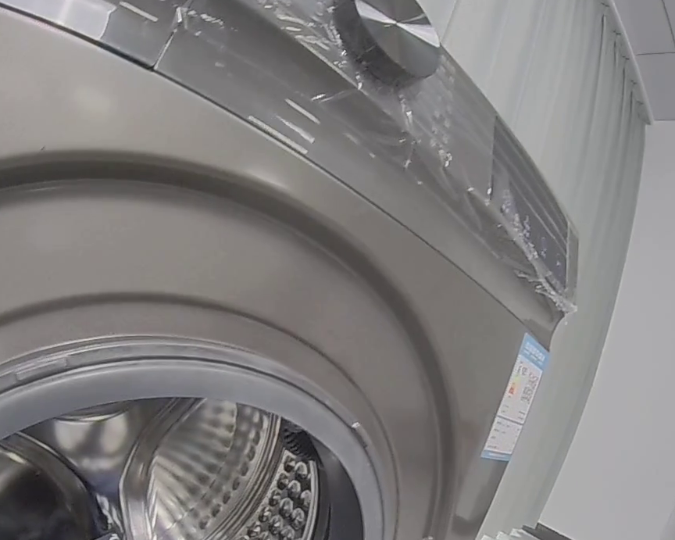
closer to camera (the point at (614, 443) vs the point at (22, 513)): point at (22, 513)
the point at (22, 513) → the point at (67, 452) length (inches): 5
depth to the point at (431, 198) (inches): 9
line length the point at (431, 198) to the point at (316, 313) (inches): 4
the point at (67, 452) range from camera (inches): 14
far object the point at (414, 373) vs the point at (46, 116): point at (414, 373)
